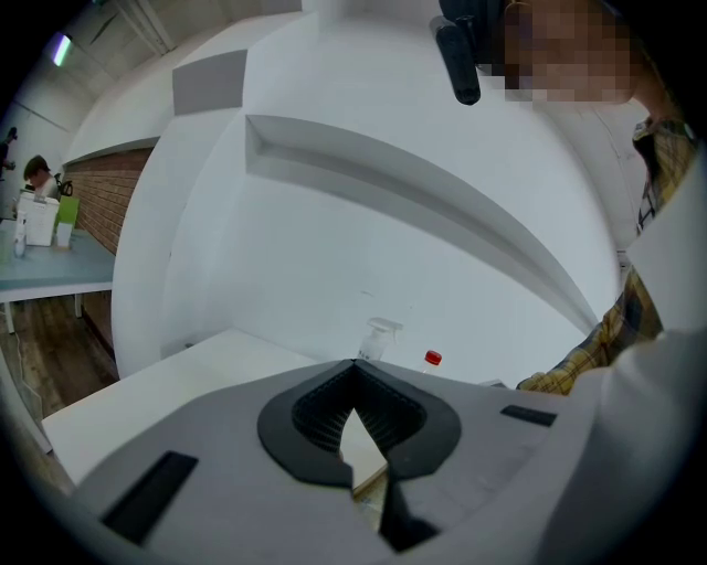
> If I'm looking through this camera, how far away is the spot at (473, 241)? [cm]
60.2 centimeters
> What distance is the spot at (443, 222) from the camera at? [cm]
58.7 centimeters
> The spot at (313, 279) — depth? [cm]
55.6 centimeters
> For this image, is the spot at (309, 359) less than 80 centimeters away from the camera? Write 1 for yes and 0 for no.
1
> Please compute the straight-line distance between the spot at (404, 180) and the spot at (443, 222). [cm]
21.9 centimeters
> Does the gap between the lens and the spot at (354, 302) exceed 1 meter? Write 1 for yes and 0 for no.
0
